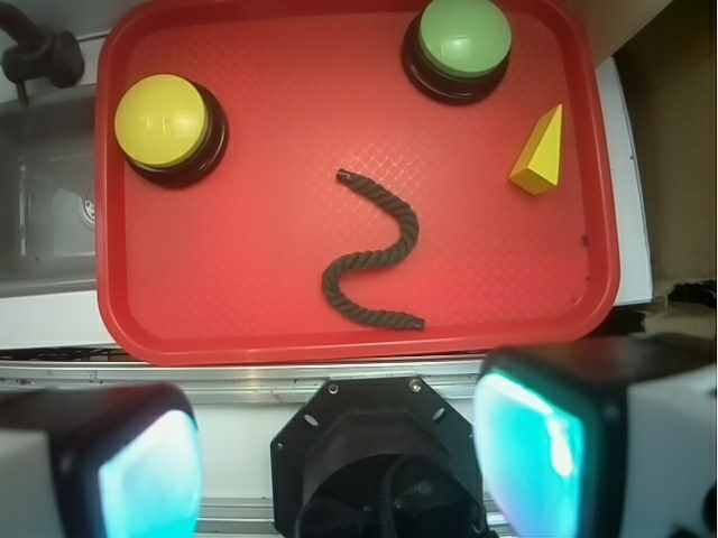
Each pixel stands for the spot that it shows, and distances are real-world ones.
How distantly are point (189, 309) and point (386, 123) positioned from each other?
21.5cm

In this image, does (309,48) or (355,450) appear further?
(309,48)

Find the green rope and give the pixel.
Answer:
(377, 254)

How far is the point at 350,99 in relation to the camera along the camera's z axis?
295mm

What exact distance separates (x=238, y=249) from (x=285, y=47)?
171 millimetres

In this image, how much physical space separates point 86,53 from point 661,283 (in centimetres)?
53.4

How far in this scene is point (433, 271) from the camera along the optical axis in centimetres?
29.2

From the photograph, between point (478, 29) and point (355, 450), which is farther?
point (478, 29)

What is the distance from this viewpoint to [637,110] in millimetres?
307

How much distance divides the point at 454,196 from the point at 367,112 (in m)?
0.097

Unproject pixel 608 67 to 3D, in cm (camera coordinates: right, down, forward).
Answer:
(24.4, -18.9, 31.1)

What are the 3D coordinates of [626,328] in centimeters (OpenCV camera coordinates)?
(24.4, 4.7, 30.0)

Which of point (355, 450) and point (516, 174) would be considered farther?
point (516, 174)

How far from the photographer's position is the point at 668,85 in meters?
0.279

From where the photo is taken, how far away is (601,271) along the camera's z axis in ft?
0.950

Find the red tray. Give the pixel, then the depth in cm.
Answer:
(356, 342), 28.1 cm

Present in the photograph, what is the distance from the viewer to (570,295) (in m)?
0.296

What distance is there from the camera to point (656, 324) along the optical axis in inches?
11.67

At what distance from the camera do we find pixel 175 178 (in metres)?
0.280
